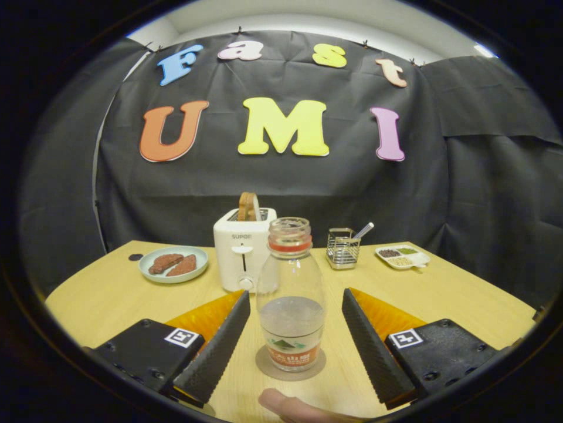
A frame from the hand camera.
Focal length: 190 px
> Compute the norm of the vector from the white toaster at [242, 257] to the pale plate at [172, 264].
roughly 255 millimeters
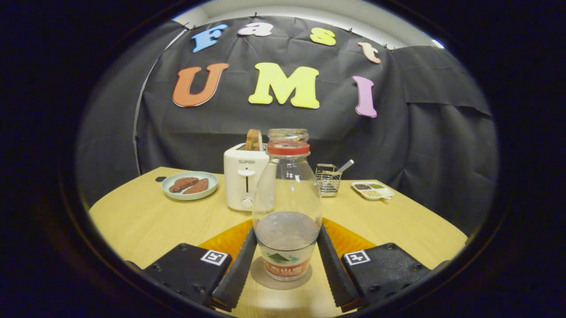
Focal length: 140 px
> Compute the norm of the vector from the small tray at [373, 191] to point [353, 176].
roughly 301 millimeters
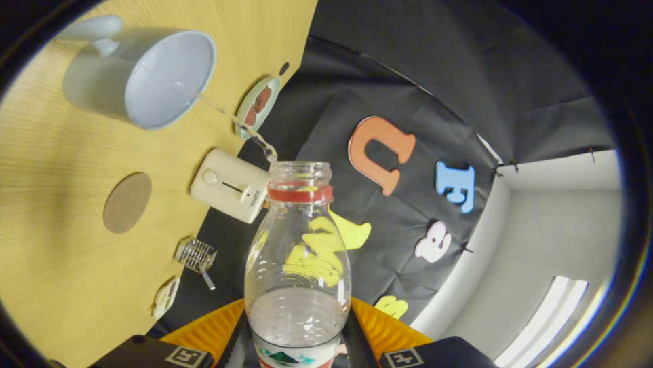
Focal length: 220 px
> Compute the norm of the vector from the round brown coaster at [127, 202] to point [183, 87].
roughly 210 millimeters
